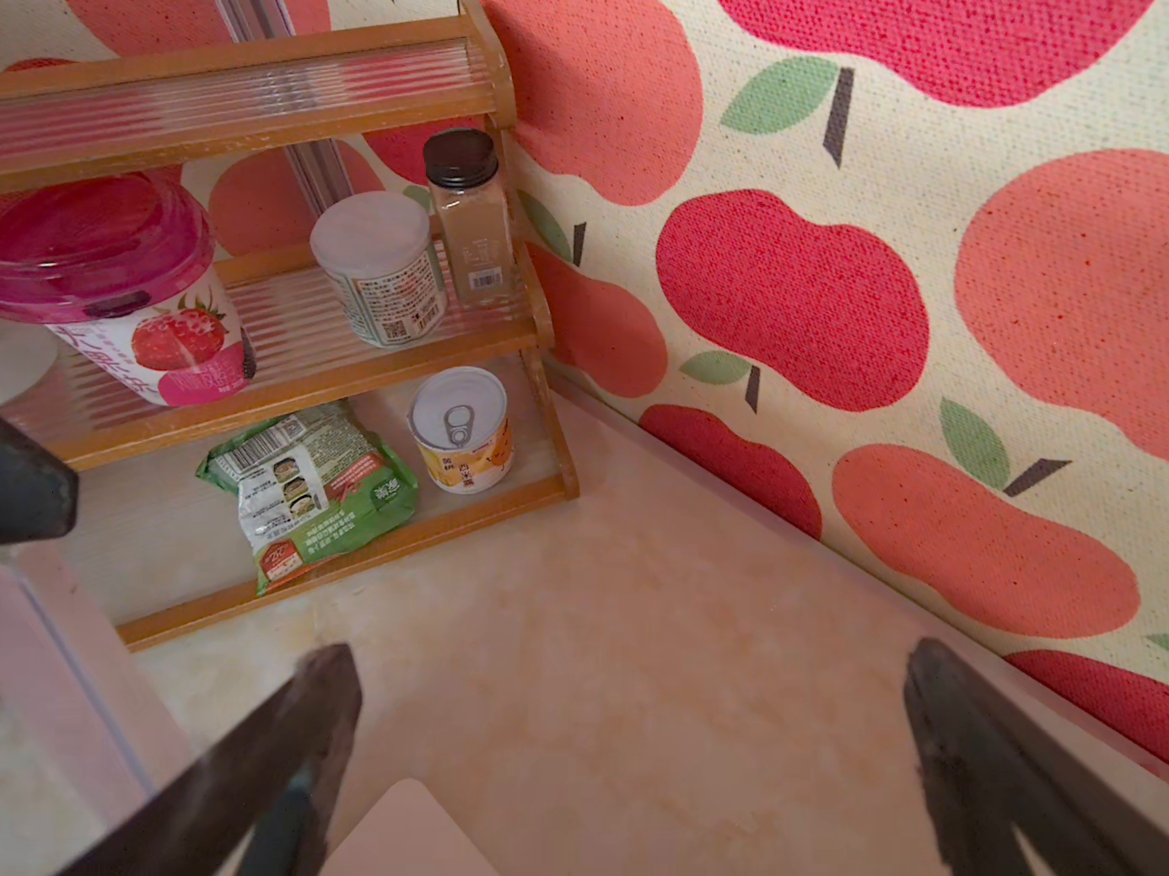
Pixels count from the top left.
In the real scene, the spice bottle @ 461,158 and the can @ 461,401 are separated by 18 cm, point to point.
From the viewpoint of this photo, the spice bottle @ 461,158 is 34 cm away.
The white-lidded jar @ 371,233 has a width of 6 cm.
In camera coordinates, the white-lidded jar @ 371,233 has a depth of 35 cm.
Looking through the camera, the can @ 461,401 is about 45 cm away.
